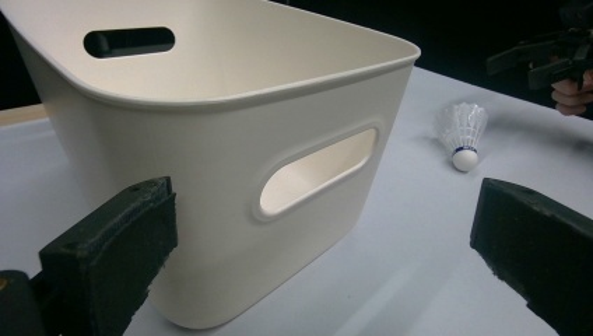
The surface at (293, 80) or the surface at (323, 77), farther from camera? surface at (293, 80)
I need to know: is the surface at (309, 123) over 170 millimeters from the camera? Nope
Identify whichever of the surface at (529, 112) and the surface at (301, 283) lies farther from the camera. surface at (529, 112)
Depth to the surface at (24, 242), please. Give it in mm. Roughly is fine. 212
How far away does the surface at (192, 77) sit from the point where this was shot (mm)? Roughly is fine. 339
